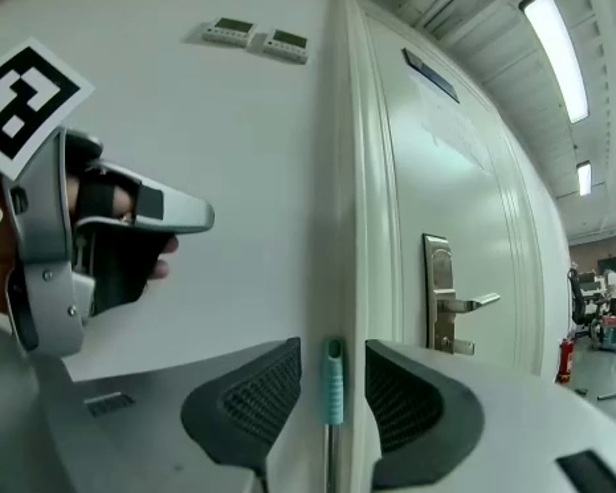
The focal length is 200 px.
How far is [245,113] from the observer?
0.814ft

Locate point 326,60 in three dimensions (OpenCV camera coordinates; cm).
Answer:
(2.9, -39.1, 32.7)

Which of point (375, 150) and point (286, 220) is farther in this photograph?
point (375, 150)

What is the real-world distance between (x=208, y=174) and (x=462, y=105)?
97.2 centimetres

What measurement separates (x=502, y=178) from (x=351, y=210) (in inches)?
33.83

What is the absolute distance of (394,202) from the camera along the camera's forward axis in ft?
1.03

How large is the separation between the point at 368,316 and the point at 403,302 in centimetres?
8.4

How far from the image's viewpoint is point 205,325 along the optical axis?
0.628 ft

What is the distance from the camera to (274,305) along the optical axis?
8.65 inches

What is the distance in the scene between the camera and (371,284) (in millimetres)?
248

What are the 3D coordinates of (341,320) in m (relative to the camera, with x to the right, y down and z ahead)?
(0.040, 0.092, 0.240)

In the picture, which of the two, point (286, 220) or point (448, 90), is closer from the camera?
point (286, 220)

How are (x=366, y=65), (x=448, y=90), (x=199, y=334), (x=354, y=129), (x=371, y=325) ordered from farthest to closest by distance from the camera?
(x=448, y=90)
(x=366, y=65)
(x=354, y=129)
(x=371, y=325)
(x=199, y=334)

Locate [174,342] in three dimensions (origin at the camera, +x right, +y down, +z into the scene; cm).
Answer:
(-13.6, 9.6, 17.6)

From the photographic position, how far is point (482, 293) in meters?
0.38

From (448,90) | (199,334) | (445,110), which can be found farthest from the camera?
(448,90)

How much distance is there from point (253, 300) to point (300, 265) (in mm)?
66

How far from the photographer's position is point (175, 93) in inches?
8.51

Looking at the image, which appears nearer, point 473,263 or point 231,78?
point 231,78

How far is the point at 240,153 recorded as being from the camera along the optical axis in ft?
0.78

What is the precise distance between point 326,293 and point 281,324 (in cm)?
6.5

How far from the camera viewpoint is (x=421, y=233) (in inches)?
12.81

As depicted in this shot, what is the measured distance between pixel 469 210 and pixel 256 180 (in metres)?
0.51
